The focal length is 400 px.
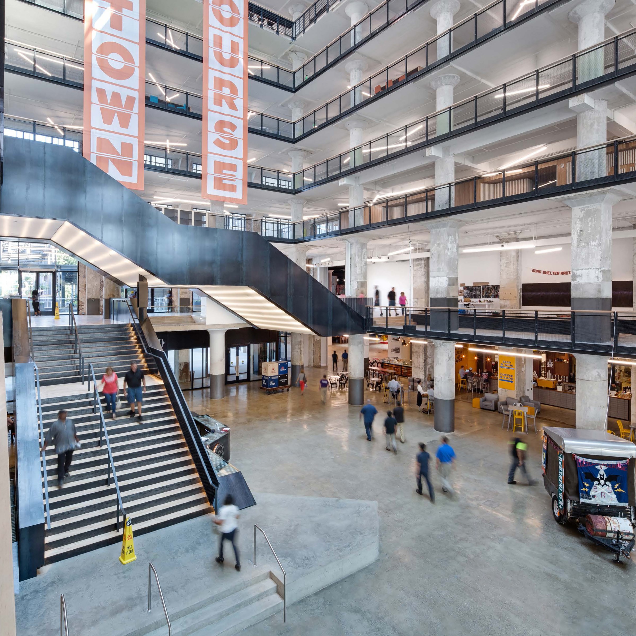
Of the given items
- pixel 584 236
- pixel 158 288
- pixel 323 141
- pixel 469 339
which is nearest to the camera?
pixel 584 236

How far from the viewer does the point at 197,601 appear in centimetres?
616

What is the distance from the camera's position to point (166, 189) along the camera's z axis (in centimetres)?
2220

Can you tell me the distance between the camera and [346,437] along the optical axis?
14.7 m

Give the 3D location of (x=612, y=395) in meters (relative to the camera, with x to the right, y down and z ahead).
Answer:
(12.21, 3.23, 16.78)

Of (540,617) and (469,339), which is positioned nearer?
(540,617)

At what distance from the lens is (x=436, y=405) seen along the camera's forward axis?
51.1 ft

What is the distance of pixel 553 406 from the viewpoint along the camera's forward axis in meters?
19.0

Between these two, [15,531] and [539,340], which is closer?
[15,531]

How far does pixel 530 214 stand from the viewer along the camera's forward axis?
15.3 meters

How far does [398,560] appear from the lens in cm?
768

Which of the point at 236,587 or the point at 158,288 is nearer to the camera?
the point at 236,587

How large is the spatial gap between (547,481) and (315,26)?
21.0 metres

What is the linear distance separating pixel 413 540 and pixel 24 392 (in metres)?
9.39

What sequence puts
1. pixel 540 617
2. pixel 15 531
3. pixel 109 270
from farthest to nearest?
pixel 109 270 → pixel 15 531 → pixel 540 617

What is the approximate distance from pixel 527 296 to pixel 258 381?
634 inches

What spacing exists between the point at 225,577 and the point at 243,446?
7031mm

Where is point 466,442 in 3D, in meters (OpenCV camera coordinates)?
(5.21, 4.38, 14.17)

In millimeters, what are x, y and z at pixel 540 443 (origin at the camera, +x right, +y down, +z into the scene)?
(7845, 4416, 14250)

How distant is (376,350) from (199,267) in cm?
2747

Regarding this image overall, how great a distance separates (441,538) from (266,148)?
20.3 m

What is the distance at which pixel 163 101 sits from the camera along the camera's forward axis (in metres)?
17.8

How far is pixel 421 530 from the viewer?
864cm
